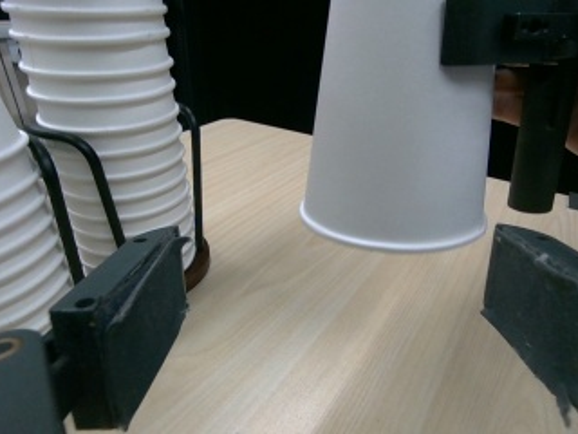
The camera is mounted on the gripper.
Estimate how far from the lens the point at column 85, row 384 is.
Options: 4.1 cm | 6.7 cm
6.7 cm
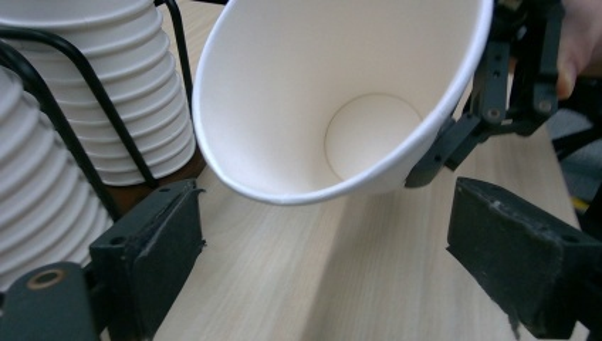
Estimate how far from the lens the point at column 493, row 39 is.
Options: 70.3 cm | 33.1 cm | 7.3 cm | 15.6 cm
15.6 cm
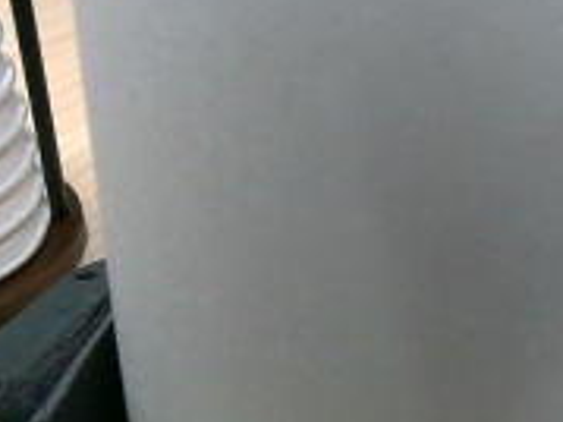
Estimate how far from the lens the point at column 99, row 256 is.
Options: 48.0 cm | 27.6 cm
27.6 cm
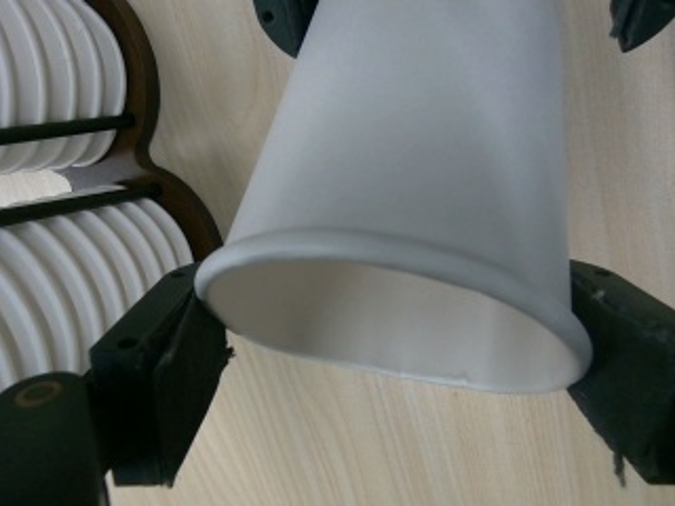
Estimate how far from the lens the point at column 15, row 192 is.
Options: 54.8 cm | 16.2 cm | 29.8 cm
29.8 cm
